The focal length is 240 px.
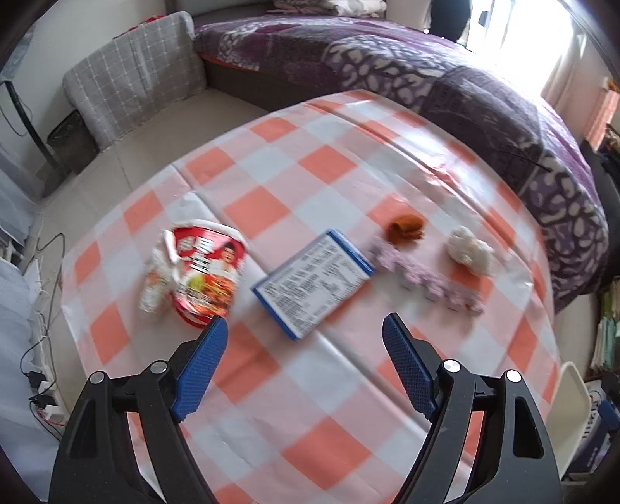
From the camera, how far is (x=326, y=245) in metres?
0.21

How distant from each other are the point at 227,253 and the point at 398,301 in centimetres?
16.1

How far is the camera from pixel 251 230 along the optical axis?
0.24m

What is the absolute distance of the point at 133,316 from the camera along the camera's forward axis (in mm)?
197

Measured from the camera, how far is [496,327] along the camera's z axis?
19.1cm

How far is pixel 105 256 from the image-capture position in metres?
0.23

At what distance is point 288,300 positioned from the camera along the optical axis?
0.19 m

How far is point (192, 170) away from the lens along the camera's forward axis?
0.28 m

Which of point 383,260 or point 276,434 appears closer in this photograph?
point 276,434

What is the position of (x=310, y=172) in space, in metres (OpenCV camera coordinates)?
(0.007, -0.103, 0.281)

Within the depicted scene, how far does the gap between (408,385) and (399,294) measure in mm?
142

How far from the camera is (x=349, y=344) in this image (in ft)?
0.64

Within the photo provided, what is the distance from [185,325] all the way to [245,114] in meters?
0.90

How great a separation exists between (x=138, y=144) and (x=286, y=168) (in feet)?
3.08

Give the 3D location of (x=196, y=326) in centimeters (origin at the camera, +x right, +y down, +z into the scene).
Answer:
(-9.9, 6.3, 19.6)

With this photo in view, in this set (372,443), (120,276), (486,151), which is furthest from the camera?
(486,151)

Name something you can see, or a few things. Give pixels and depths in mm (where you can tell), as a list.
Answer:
- orange-checked table (310, 163): 288 mm
- grey cushion (136, 81)
- pink strip (426, 277): 209 mm
- blue-edged carton (314, 283): 195 mm
- orange scrap (405, 229): 226 mm
- red instant-noodle cup (207, 271): 177 mm

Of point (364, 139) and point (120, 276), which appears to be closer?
point (120, 276)
